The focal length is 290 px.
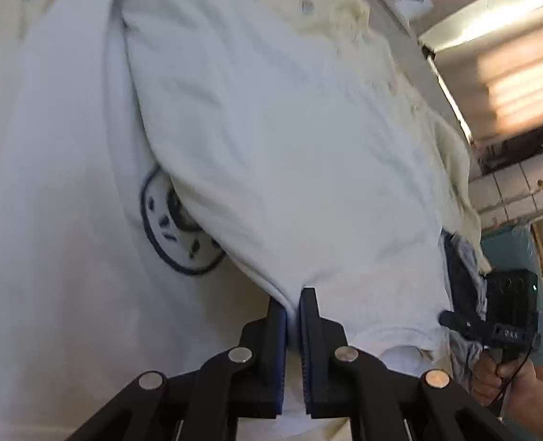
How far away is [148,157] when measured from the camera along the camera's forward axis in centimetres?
14.4

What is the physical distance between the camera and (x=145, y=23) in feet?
0.466

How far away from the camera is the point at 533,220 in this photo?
1.322 m

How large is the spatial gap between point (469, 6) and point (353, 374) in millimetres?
1860

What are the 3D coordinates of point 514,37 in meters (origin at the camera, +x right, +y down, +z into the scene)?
(1.443, -1.108, 1.027)

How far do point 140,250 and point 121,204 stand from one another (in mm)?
24

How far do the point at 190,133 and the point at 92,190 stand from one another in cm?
5.8

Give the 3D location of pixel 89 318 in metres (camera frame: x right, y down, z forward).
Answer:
(-0.078, 0.042, 0.102)

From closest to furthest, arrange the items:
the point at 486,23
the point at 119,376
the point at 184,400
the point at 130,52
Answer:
1. the point at 184,400
2. the point at 119,376
3. the point at 130,52
4. the point at 486,23

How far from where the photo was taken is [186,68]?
5.75 inches

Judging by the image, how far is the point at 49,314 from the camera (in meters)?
0.089

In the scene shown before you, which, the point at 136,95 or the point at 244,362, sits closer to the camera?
the point at 244,362

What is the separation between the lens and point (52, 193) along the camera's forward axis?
0.102 metres

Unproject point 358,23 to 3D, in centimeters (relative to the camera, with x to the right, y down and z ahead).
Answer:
(15.9, -37.8, 44.9)

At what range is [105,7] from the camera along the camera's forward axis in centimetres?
13.0

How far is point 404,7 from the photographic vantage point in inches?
37.64

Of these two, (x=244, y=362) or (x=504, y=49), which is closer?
(x=244, y=362)

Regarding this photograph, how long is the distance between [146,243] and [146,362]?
0.186 ft

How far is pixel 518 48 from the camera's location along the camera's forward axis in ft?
3.507

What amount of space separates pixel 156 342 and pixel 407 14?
1.491 meters

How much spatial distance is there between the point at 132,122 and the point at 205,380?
132 mm

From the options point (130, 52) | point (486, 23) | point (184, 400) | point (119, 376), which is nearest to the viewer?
point (184, 400)
